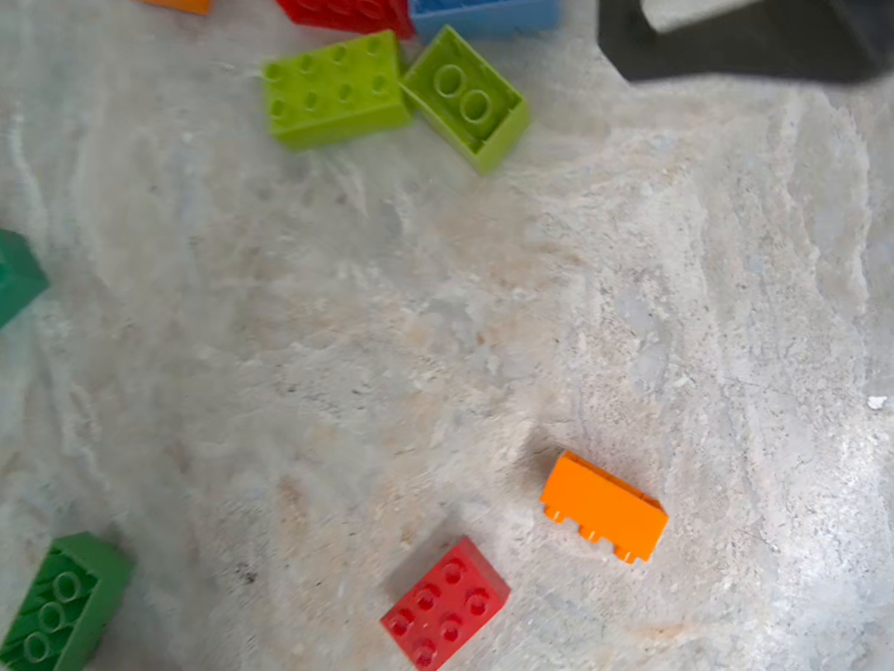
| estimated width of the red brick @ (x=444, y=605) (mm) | 31 |
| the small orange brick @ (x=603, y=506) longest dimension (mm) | 49 |
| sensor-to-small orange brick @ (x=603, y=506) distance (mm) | 221 |
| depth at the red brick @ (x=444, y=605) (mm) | 234 |
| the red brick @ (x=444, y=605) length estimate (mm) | 51 |
